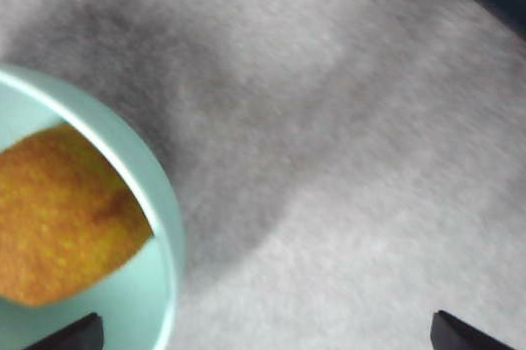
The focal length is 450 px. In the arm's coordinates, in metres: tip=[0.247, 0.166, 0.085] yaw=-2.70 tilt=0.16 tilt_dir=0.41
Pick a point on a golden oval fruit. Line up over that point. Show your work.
Golden oval fruit: pixel (46, 215)
Spot straight below the gripper: (294, 237)
Offset right in the image ≈ -0.074 m
Offset up in the image ≈ 0.021 m
Image right, in the arm's axes = (cos(yaw), sin(yaw)) = (cos(-2.70), sin(-2.70)) = (-0.904, -0.427)
Image up, in the arm's axes = (-sin(yaw), cos(yaw)) = (0.427, -0.904)
Move = offset right * image right + offset up * image up = -0.074 * (-0.904, -0.427) + 0.021 * (0.427, -0.904) = (0.076, 0.013) m
New position = tip + move = (0.247, 0.166) + (0.076, 0.013) = (0.323, 0.179) m
Distance to move = sqrt(0.076^2 + 0.013^2) = 0.077 m
Lined up before moving (within 0.02 m)? 0.077 >= 0.02, so no
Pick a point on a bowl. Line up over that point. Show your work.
Bowl: pixel (165, 230)
Spot straight below the gripper: (294, 237)
Offset right in the image ≈ -0.033 m
Offset up in the image ≈ 0.022 m
Image right, in the arm's axes = (cos(yaw), sin(yaw)) = (cos(-2.70), sin(-2.70)) = (-0.904, -0.427)
Image up, in the arm's axes = (-sin(yaw), cos(yaw)) = (0.427, -0.904)
Move = offset right * image right + offset up * image up = -0.033 * (-0.904, -0.427) + 0.022 * (0.427, -0.904) = (0.039, -0.006) m
New position = tip + move = (0.247, 0.166) + (0.039, -0.006) = (0.286, 0.160) m
Distance to move = sqrt(0.039^2 + (-0.006)^2) = 0.039 m
Lined up before moving (within 0.02 m)? 0.039 >= 0.02, so no
